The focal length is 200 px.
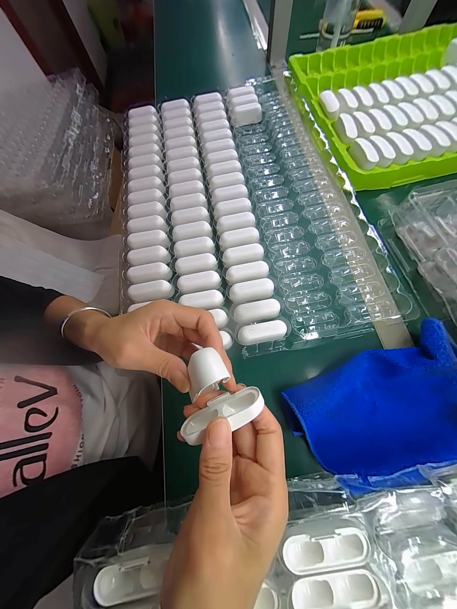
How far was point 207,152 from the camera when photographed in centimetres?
37.8

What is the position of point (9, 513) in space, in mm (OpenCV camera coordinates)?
(-152, 145, 136)

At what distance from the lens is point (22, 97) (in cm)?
77.8

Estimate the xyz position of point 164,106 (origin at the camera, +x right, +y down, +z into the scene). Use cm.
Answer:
(-14.0, -43.6, 42.9)

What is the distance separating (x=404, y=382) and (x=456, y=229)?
0.790 feet

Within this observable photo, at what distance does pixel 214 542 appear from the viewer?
96 mm

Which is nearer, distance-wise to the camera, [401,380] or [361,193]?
[401,380]

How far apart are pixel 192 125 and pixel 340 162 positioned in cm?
30.7

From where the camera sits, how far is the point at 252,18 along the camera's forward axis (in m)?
0.77

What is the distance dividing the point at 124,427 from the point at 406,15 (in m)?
1.07

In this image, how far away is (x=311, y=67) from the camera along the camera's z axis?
476mm

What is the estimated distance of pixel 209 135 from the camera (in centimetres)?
39.1

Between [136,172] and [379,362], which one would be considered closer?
[379,362]

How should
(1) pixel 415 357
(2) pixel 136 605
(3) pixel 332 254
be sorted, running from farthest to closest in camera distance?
(3) pixel 332 254 > (1) pixel 415 357 > (2) pixel 136 605

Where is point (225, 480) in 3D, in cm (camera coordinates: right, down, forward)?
(-0.2, 10.6, 11.8)

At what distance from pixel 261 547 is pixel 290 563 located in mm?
91

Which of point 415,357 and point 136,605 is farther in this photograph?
point 415,357

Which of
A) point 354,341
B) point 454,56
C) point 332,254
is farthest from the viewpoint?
point 454,56

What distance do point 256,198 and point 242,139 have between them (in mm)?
159

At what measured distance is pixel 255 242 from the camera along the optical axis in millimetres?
299

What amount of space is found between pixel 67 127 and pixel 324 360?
3.458 feet

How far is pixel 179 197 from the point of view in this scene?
1.120 feet

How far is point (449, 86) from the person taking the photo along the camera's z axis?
0.37 meters
